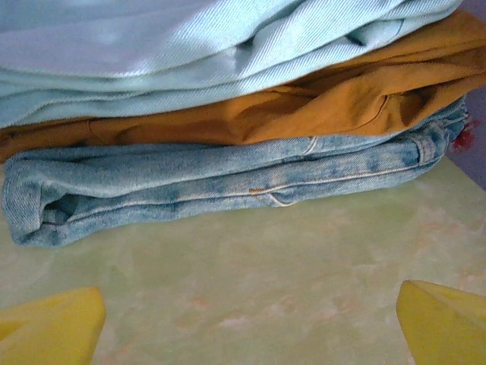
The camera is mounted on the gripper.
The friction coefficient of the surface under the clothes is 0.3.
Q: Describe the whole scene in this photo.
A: A stack of folded clothes sits on a pale green, marbled surface, with a light blue item on top, a mustard-brown one in the middle and blue denim at the bottom. Two yellow gripper fingers reach in from the lower corners of the view.
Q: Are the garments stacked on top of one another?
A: Yes, the garments are stacked in a pile.
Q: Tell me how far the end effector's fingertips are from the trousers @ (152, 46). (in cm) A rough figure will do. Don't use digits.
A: thirteen centimetres
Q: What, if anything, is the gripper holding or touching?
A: The gripper isn't holding anything; its fingers are apart with nothing between them but the surface beyond.
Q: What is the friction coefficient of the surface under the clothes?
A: The friction coefficient of the surface is 0.3.
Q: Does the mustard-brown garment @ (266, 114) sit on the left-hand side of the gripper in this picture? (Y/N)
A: N
